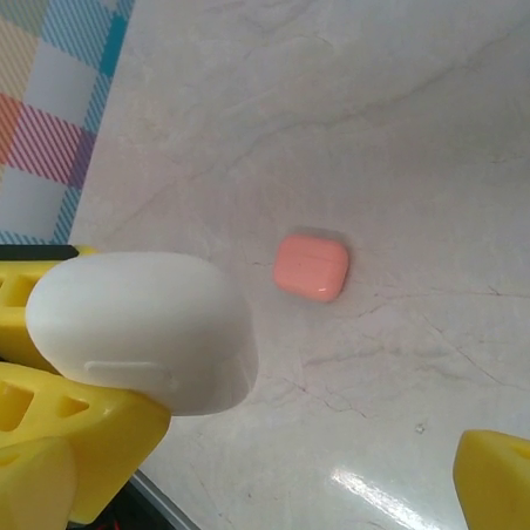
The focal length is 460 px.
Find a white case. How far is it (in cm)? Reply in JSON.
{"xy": [144, 332], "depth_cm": 8.4}
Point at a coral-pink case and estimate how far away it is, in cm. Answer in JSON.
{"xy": [310, 264], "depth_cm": 33.0}
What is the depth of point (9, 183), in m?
0.626
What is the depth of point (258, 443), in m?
0.361
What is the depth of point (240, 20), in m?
0.454
